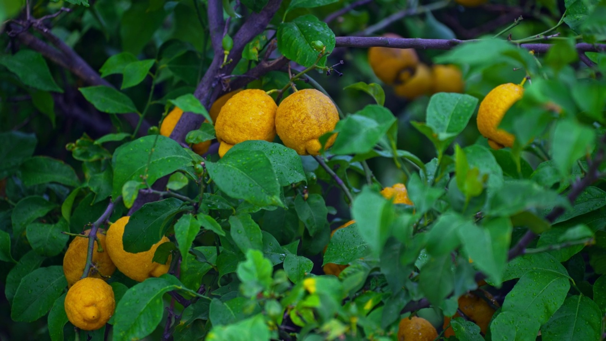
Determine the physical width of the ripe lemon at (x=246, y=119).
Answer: About 0.070 m.
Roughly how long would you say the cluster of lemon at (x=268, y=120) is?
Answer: About 0.208 m.
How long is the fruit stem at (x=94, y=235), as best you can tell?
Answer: About 0.109 m.
